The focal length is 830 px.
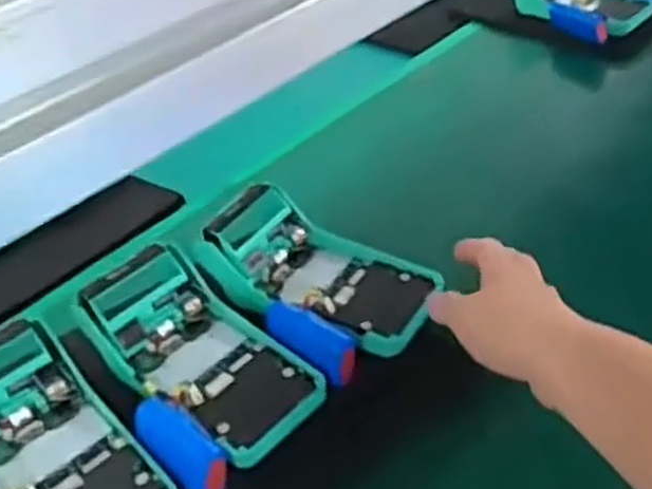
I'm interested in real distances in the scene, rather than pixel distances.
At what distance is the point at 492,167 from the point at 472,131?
4.7 cm

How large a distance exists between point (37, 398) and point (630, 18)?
0.690 meters

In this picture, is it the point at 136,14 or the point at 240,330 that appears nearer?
the point at 136,14

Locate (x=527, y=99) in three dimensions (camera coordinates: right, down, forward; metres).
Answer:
(0.218, -0.157, 0.869)

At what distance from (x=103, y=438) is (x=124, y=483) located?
1.64 inches

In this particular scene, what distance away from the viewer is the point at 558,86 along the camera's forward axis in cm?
87.5

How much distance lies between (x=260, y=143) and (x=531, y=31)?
1.137 ft

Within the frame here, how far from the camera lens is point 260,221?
24.79 inches

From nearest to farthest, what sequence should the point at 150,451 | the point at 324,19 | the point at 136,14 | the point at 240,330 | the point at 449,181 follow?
the point at 136,14 < the point at 324,19 < the point at 150,451 < the point at 240,330 < the point at 449,181

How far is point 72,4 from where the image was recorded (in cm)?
15.3

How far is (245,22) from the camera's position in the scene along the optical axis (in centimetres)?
18.6

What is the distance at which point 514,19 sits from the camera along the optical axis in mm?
936

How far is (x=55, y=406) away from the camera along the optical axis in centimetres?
57.3

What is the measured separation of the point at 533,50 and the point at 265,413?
0.566 m

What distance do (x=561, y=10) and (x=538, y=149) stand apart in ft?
0.575

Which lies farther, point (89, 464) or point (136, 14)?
point (89, 464)

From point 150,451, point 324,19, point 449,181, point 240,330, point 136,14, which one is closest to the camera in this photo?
point 136,14

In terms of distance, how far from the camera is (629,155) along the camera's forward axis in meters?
0.786

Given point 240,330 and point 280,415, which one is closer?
point 280,415

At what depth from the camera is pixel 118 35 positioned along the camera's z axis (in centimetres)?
16.3

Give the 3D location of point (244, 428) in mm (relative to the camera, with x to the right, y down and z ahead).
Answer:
(-47, 110, 534)

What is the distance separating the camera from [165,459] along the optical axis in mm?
517

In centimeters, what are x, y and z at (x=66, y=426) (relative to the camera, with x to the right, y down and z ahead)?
(-15.9, 11.1, 57.2)
